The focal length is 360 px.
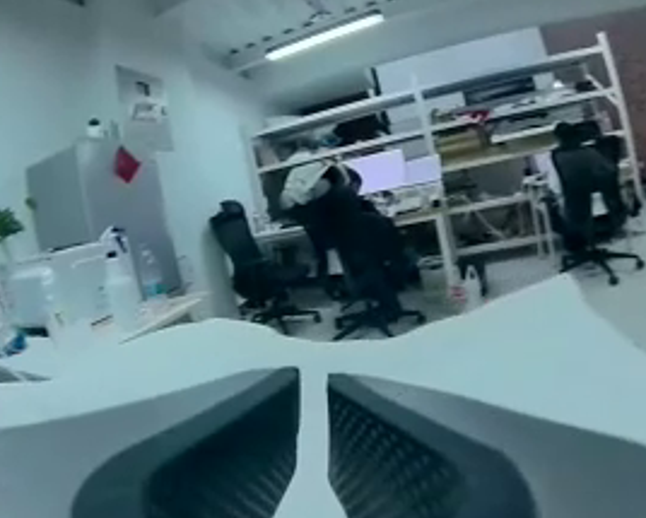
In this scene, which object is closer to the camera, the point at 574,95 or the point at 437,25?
the point at 574,95

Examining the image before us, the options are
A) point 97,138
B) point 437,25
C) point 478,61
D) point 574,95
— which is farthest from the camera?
point 478,61

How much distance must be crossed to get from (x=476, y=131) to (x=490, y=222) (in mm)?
948

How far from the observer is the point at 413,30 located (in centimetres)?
352.1

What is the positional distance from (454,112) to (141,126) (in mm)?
2845

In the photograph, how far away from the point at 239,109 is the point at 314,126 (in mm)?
914

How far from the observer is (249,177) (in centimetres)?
389.5

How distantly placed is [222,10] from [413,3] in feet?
6.397

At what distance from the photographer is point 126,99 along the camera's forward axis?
2093 millimetres

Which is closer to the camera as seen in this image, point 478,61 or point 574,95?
point 574,95

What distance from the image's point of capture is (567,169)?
217.1cm

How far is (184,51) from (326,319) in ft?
8.532

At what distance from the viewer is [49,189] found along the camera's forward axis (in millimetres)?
1540

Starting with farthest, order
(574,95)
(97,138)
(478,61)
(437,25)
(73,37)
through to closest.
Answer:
(478,61) → (437,25) → (574,95) → (73,37) → (97,138)

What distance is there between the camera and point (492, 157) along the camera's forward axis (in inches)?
123.21

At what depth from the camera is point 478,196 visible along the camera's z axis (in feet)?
11.327

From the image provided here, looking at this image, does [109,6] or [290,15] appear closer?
[109,6]

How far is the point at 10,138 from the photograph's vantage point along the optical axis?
59.39 inches

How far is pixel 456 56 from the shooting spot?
4699 millimetres

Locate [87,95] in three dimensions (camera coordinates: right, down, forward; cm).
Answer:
(-157.7, -104.4, 198.6)

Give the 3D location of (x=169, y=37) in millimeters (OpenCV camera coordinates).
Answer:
(-1288, -1812, 2514)

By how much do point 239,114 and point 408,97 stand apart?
1932 mm

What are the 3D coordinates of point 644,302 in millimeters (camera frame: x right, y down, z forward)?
(1935, 332, 1802)
